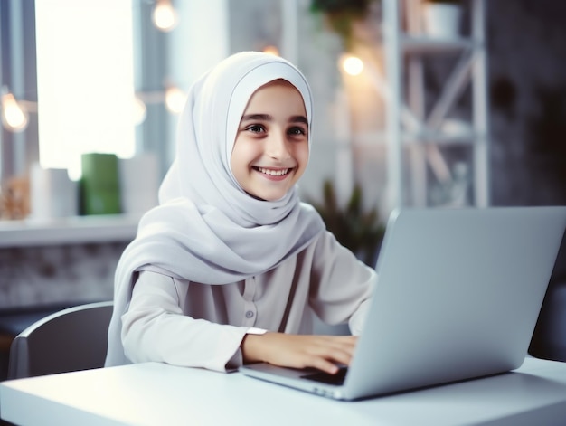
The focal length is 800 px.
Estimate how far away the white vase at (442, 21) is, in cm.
370.1
